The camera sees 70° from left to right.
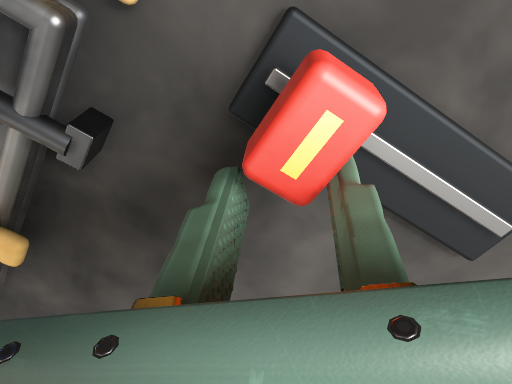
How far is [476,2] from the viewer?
5.36 inches

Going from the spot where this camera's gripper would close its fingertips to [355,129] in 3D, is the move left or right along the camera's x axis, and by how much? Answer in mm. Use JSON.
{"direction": "right", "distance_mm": 17}

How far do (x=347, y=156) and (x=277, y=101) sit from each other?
29 millimetres

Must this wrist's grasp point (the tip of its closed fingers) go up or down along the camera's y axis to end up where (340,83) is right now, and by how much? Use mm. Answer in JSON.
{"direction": "up", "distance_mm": 25}

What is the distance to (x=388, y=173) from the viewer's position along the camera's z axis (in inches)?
6.62

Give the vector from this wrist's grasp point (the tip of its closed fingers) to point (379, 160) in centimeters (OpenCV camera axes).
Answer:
(4.4, -0.9, 1.3)

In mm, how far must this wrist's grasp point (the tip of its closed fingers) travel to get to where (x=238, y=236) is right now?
34

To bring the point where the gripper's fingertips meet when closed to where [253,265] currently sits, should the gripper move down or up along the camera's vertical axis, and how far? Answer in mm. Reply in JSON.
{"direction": "down", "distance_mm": 48}

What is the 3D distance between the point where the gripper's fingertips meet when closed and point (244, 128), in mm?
35

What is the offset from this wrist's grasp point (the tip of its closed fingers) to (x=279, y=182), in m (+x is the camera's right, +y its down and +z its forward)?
(-0.004, 0.002, -0.032)

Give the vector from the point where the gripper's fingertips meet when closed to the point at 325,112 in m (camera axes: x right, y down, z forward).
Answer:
(0.008, -0.018, -0.046)

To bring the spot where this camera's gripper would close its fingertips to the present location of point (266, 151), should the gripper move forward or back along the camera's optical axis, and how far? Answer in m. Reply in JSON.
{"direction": "back", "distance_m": 0.038}

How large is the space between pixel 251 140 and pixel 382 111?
0.144ft

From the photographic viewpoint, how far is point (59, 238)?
219 millimetres

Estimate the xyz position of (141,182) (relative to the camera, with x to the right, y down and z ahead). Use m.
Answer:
(-0.060, -0.005, 0.192)

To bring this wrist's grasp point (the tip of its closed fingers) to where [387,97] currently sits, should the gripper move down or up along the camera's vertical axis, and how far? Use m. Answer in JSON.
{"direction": "up", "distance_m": 0.034}

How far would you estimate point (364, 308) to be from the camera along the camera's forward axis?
60 millimetres

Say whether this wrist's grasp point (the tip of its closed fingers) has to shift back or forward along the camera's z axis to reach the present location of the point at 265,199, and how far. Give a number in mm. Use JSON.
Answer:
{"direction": "forward", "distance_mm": 39}

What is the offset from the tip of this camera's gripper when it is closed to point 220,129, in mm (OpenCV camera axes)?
(-29, -24, 20)

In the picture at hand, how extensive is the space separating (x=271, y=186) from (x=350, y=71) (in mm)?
43
